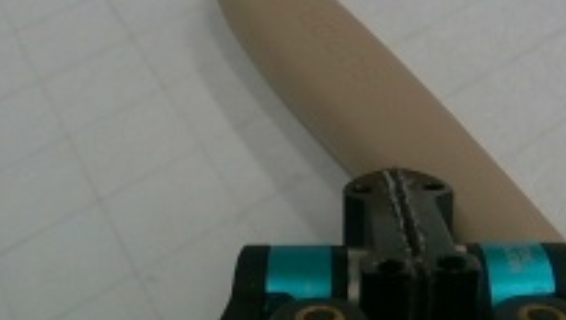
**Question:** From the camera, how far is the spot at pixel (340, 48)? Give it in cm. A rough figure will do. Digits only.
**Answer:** 12

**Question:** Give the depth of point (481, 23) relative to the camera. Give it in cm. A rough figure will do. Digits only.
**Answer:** 14

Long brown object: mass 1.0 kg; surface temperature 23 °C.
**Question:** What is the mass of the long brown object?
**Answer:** 1.0 kg

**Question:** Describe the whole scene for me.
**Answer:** A black gripper with teal parts is at the bottom of the view, above a pale surface marked with faint grid lines. A long, smooth brown object with a curved edge runs from the top towards the right side, and it casts a soft shadow. The picture is a little blurry.

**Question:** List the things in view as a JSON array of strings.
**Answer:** ["black and teal gripper", "long brown object", "pale surface with faint grid lines"]

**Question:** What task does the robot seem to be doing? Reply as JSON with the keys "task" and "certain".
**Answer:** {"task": "reaching for or handling the object in front of the gripper", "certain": false}

